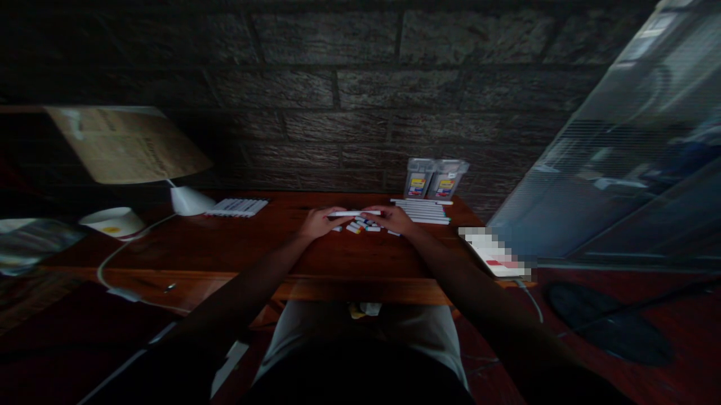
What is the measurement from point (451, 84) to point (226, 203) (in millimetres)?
737

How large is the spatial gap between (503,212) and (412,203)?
1104 millimetres

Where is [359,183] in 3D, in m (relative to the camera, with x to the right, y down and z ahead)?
(-0.016, -0.101, 0.635)

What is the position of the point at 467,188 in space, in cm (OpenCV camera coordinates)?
(36.6, -7.6, 63.6)

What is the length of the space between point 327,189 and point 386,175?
0.735ft

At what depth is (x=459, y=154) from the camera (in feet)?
1.799

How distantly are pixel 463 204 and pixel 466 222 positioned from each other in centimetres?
11.8

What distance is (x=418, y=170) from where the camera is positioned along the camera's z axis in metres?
0.513

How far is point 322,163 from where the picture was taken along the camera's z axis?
1.942ft

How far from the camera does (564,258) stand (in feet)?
3.478

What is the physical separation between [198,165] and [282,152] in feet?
0.709

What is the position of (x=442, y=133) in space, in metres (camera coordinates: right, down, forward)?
(0.222, -0.266, 0.507)

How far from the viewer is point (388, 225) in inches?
15.66

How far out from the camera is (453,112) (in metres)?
0.468

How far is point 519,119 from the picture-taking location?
0.474m

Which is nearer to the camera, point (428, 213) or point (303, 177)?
point (428, 213)

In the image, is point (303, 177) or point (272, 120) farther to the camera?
point (303, 177)

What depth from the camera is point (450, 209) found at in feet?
1.742

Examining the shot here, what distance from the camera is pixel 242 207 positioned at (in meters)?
0.528

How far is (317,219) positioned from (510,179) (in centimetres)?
64.5
